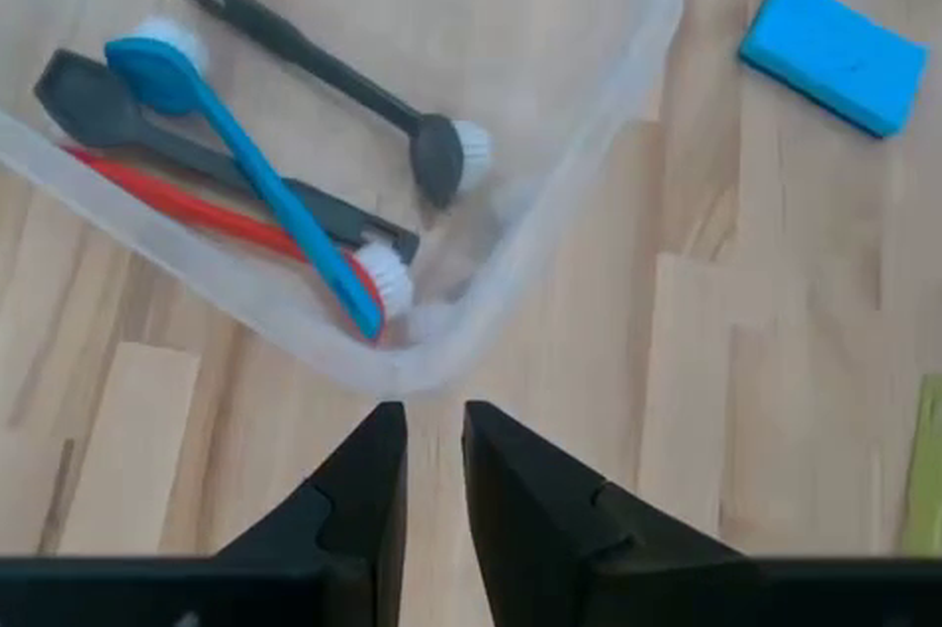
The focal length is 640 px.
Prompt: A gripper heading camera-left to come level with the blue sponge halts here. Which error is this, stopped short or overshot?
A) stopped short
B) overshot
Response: B

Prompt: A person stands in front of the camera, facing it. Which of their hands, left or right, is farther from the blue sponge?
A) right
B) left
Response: A

